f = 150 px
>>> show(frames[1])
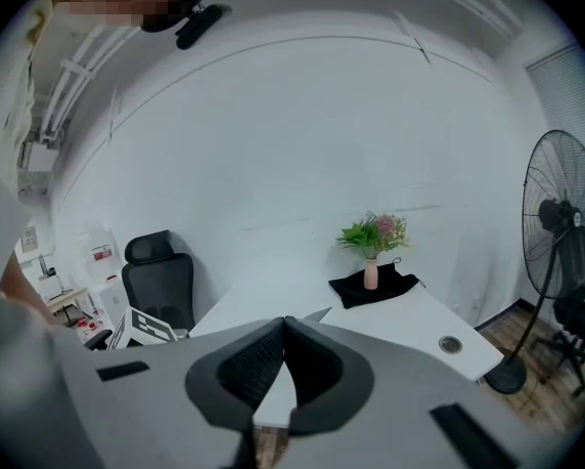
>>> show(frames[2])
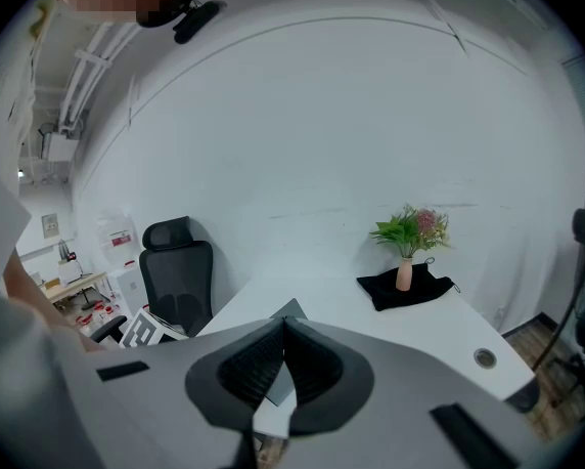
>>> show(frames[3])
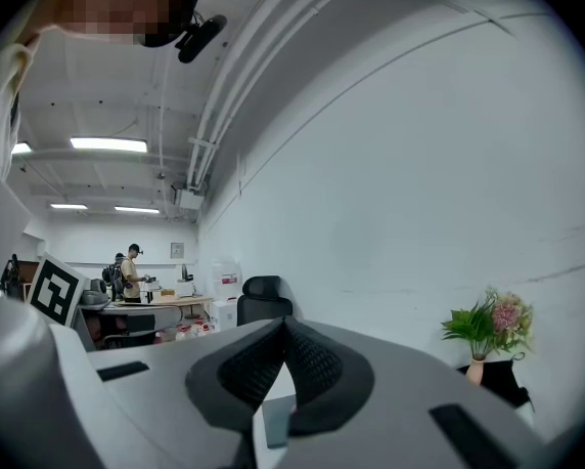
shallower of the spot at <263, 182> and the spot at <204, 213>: The spot at <263, 182>
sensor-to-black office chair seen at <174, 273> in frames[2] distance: 707 mm
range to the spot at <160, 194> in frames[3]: 3200 mm
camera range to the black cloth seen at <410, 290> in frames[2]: 478 mm
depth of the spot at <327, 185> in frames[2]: 601 mm
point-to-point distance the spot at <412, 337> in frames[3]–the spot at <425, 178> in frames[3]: 568 mm
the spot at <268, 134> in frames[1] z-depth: 638 mm
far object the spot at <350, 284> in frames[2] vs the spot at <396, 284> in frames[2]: The spot at <350, 284> in frames[2]
